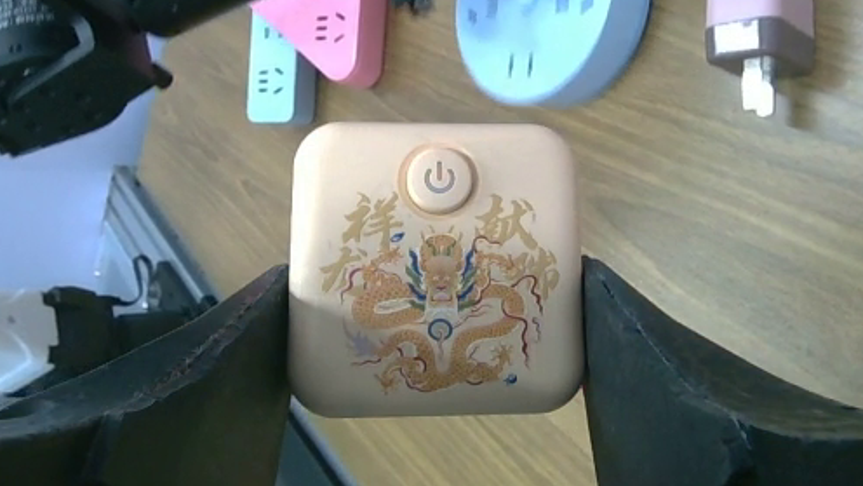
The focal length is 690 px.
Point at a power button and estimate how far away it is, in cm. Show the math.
Location: (439, 173)
Endpoints: (406, 181), (472, 181)
Span in the image = 472 - 406 = 66 px
Physical span ≈ 1.2 cm
Depth = focal length × physical span / span in the image = 690 × 1.2 / 66 = 12.5 cm
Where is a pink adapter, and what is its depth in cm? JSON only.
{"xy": [331, 13], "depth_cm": 43.1}
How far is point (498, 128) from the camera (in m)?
0.133
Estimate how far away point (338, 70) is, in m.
0.428
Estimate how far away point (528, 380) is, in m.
0.126
